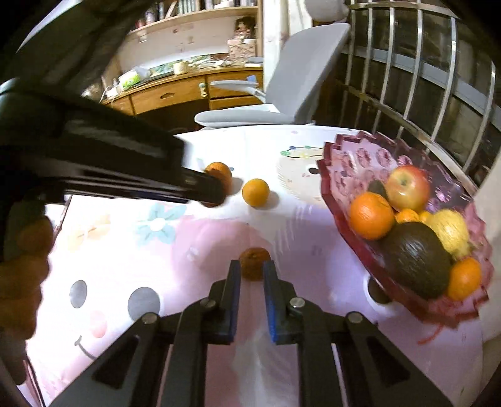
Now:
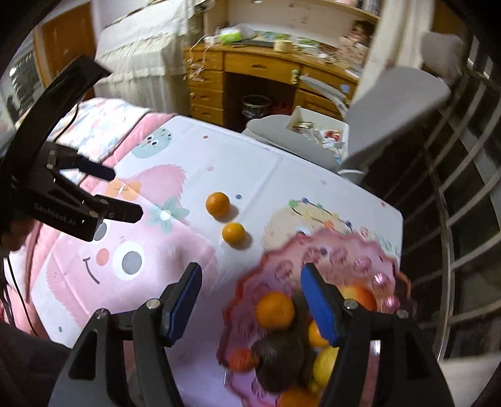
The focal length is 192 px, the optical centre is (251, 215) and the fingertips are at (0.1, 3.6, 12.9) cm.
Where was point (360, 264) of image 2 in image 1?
[381, 156]
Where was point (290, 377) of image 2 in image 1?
[443, 260]
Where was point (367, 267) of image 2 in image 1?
[387, 157]
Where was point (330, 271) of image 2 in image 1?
[366, 174]
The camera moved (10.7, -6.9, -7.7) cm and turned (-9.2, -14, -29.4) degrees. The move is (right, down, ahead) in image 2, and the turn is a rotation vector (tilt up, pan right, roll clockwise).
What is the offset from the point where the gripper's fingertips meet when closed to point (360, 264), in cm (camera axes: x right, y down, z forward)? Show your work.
Same point in image 1: (381, 156)
Lens distortion: too large to triangulate
Estimated depth: about 24.0 cm
Right of the camera: about 15.7 cm
Down from the camera: about 7.1 cm
From the fingertips = (right, down, depth) - fingertips = (15.7, 7.1, 24.0) - (0.1, 3.6, 12.9) = (15.6, 3.5, 11.1) cm
Would closing now pinch that exact spot? no
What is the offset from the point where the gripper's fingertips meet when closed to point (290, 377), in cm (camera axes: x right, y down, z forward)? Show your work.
Same point in image 1: (443, 260)
Lens distortion: too large to triangulate
Estimated depth: about 14.6 cm
Right of the camera: about 4.0 cm
Down from the camera: about 17.1 cm
From the fingertips = (right, down, depth) - fingertips = (4.0, 17.1, 14.6) - (0.1, 3.6, 12.9) = (3.9, 13.5, 1.7) cm
Would closing now pinch that exact spot? no
